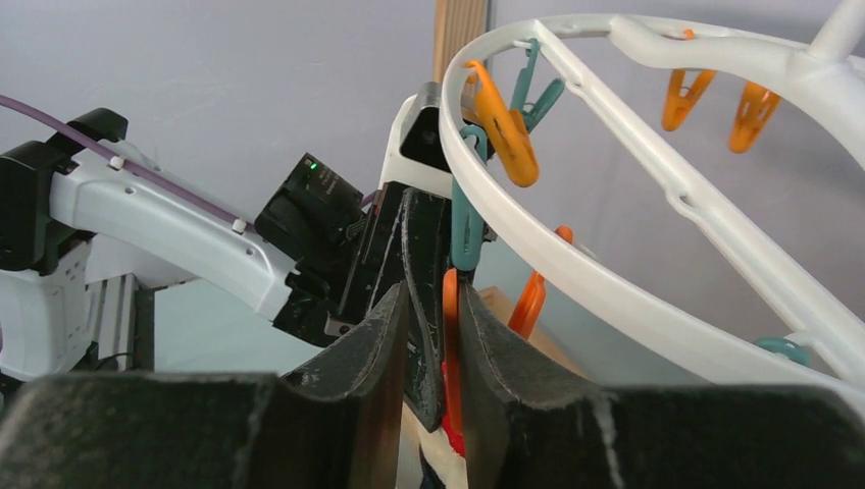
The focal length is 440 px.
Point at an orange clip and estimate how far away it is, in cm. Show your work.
Pixel: (503, 122)
Edges: (470, 62), (535, 182)
Size in pixels = √((535 - 470)² + (182 - 62)²) = 136 px
True size ≈ 7.8 cm
Distance = focal length · true size / size in pixels = 440 · 7.8 / 136 = 25.2 cm
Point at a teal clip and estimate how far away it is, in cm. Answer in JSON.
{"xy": [466, 221], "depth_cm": 23.0}
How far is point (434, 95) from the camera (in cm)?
23.9
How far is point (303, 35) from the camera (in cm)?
71.7
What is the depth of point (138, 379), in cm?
3.3
